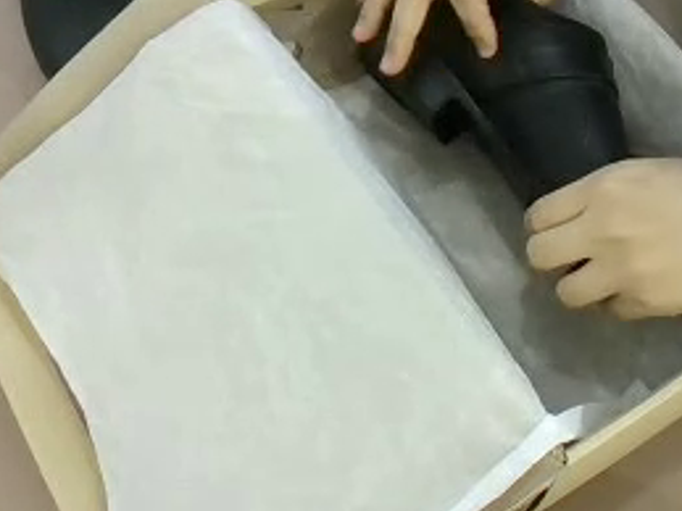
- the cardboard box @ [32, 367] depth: 0.521 m
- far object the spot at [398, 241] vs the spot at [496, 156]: The spot at [496, 156]
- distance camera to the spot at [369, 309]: 0.447 m
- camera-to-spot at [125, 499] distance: 0.496 m
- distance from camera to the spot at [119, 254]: 0.530 m
